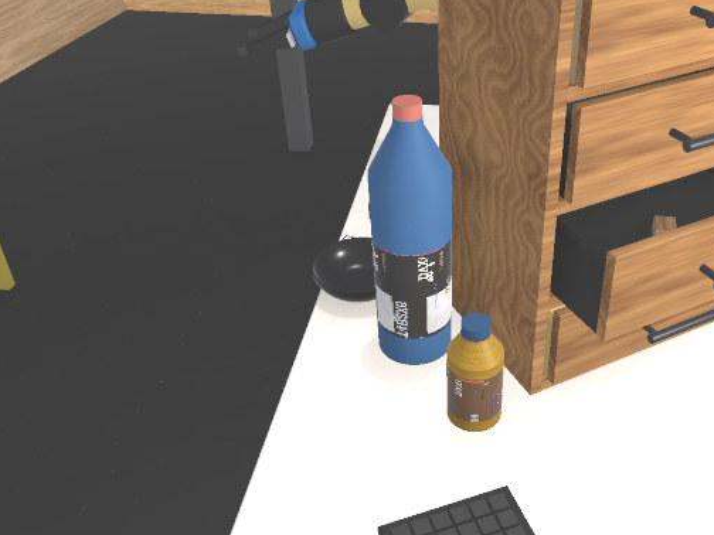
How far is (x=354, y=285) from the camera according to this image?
1.02m

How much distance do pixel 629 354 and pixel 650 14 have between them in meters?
0.40

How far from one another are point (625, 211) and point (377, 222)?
30.9cm

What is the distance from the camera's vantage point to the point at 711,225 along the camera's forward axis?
688mm

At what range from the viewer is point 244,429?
1920mm

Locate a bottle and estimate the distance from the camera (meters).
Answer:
(411, 238), 0.793 meters

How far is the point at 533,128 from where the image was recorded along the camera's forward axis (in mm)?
682

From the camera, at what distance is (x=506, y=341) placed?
86.0 cm

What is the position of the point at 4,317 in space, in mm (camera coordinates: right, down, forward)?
(-1041, 148, 2358)

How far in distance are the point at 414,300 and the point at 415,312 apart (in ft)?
0.05

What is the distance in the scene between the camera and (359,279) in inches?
40.66

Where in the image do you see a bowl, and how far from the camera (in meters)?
[346, 269], 1.049 meters

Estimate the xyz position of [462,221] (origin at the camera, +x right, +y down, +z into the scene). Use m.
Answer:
(0.121, -0.053, 0.878)

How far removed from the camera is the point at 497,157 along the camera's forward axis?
2.487ft

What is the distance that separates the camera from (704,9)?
62.2 centimetres

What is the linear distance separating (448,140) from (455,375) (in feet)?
0.86
